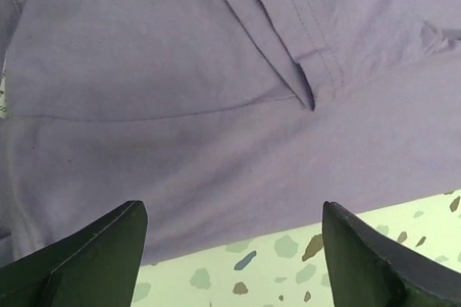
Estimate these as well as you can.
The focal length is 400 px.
find the forward offset of the fabric near x=188, y=40 from the fingertips along the tool axis
No need to be exact. 76 mm
How far must I translate sideways so my jaws align with the fabric near x=188, y=40? No need to be exact. left by 22 mm
